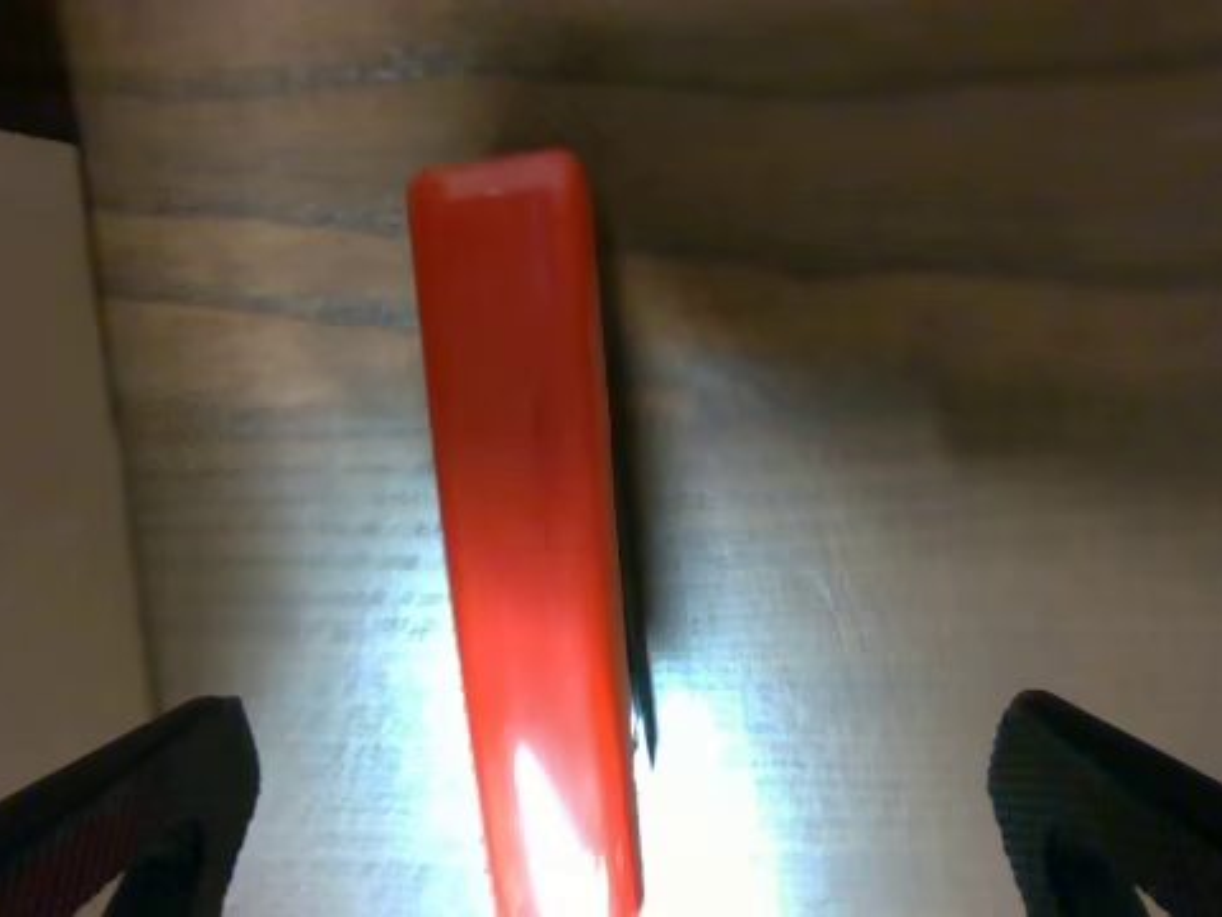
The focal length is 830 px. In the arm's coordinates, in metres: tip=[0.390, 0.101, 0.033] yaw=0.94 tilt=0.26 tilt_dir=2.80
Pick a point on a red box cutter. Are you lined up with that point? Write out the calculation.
Red box cutter: pixel (505, 255)
Where the gripper would land: (626, 697)
Gap right in the image ≈ -0.015 m
Gap up in the image ≈ 0.057 m
Image right, in the arm's axes = (cos(yaw), sin(yaw)) = (cos(0.94), sin(0.94)) = (0.590, 0.808)
Image up, in the arm's axes = (-sin(yaw), cos(yaw)) = (-0.808, 0.590)
Move = gap right * image right + gap up * image up = -0.015 * (0.590, 0.808) + 0.057 * (-0.808, 0.590) = (-0.055, 0.022) m
New position = tip + move = (0.390, 0.101) + (-0.055, 0.022) = (0.335, 0.123) m
Distance to move = sqrt((-0.055)^2 + 0.022^2) = 0.059 m
Lined up (within 0.02 m)? 0.059 >= 0.02, so no
